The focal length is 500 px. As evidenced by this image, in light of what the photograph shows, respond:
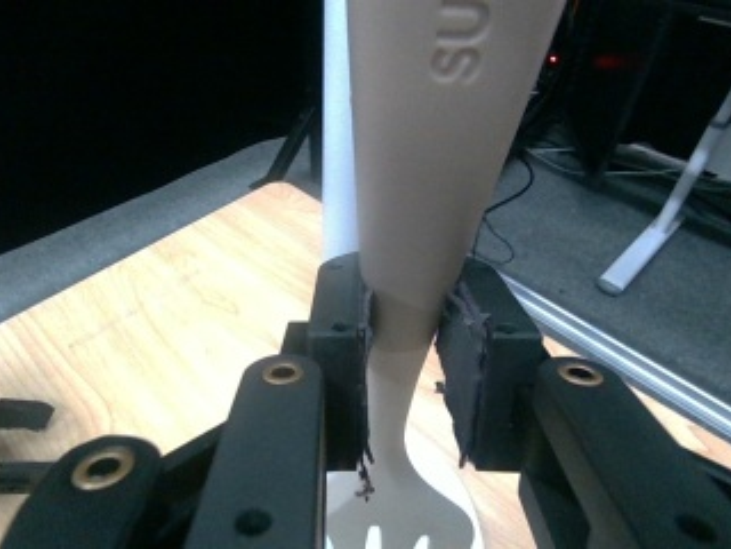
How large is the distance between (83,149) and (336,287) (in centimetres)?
145.1

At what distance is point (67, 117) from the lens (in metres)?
1.23

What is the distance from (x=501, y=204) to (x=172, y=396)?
149.6 centimetres

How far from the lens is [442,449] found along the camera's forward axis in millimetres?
411

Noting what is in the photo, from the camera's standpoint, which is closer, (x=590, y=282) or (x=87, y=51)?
(x=87, y=51)

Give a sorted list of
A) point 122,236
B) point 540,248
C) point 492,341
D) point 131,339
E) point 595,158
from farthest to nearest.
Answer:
point 595,158 → point 540,248 → point 122,236 → point 131,339 → point 492,341

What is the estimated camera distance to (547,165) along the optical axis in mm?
1940

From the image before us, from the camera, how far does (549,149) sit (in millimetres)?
1997

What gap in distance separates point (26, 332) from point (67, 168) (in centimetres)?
97.9

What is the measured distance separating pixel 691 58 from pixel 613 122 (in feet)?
1.39

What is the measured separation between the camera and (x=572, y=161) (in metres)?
1.93

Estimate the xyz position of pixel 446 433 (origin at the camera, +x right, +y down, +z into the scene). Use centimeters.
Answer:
(6.9, 13.5, 42.3)

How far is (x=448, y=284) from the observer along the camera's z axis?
8.8cm

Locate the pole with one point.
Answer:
(336,126)

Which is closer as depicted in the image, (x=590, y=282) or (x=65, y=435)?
(x=65, y=435)

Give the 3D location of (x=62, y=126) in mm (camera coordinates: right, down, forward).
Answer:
(-763, -372, 1227)

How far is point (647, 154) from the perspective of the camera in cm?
194.2

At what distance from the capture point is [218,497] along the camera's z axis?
4.9 centimetres
